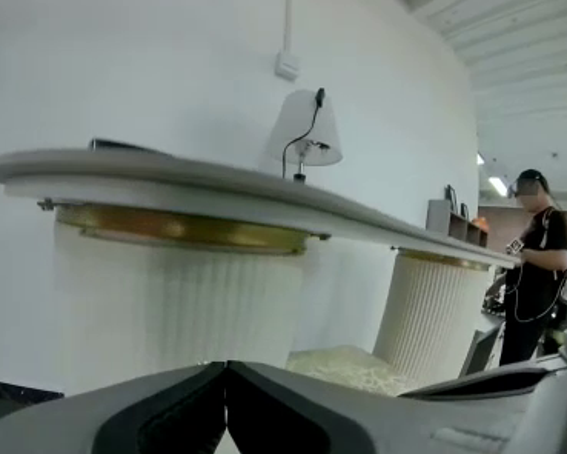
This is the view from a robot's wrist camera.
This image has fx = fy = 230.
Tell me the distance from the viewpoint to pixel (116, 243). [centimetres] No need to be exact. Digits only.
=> 16
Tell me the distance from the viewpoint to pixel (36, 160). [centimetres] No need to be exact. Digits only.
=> 8
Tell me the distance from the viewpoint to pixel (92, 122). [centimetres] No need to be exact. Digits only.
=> 50
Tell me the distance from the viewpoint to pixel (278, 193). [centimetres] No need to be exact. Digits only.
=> 13
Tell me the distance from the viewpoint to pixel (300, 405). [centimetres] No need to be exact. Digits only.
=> 7
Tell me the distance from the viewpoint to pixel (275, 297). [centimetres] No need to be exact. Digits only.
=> 22
